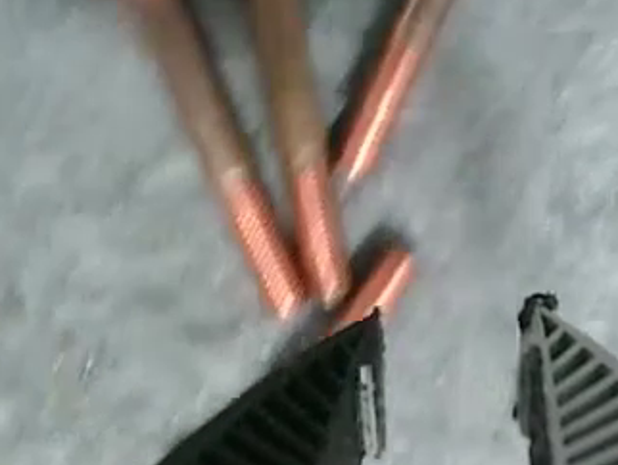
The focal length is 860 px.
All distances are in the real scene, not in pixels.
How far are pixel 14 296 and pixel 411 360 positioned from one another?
7.9cm

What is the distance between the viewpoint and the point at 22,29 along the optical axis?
6.61 inches

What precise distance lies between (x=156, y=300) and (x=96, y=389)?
0.02 metres

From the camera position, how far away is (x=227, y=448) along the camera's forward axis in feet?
0.34

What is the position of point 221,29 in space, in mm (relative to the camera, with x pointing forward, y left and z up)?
(167, 16, 38)

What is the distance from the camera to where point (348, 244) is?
175mm

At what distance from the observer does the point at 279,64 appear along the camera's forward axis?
0.16 meters

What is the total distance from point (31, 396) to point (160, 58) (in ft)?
0.24

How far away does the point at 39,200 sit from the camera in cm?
17.5

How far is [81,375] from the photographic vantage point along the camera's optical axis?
181mm

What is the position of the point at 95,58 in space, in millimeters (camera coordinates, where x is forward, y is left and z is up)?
(169, 40, 33)

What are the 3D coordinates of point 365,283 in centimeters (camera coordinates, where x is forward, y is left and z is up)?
(17.1, -1.1, -1.0)

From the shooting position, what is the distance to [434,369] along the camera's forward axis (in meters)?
0.18

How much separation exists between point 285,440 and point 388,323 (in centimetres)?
7.4

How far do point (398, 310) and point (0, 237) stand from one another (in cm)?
7.8

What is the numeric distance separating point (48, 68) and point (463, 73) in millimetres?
78

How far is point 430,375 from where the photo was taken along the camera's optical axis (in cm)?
18.0

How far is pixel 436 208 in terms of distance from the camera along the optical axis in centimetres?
17.3
